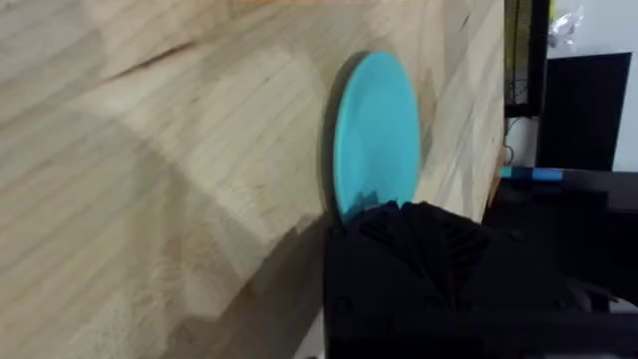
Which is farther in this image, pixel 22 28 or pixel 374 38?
pixel 374 38

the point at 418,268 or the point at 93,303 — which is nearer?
the point at 93,303

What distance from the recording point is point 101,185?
0.088m

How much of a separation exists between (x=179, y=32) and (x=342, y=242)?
3.86 inches

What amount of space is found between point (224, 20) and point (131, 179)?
59mm

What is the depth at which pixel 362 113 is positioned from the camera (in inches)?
7.58

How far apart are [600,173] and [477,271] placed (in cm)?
241.7

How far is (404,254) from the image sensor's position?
15.2cm

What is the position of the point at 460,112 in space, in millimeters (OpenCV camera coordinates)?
(167, -82, 421)

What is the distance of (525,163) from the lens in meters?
2.256

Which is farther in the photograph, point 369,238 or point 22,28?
point 369,238

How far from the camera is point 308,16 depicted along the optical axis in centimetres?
15.6

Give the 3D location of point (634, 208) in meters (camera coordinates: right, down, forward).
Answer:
(1.578, 0.128, 1.798)

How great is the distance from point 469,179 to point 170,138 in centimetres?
47.0

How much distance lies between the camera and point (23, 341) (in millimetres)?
76

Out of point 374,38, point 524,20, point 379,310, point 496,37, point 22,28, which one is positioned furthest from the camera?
point 524,20

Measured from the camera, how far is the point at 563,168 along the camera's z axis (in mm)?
2061

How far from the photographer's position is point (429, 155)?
0.325 m

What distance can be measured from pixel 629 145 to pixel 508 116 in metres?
1.318

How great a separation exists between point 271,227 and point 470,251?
0.086m

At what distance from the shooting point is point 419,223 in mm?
172

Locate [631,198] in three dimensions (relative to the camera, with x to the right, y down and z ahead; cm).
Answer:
(160.5, 8.0, 184.7)

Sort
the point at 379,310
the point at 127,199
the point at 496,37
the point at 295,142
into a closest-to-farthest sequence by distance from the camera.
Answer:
the point at 127,199 → the point at 379,310 → the point at 295,142 → the point at 496,37
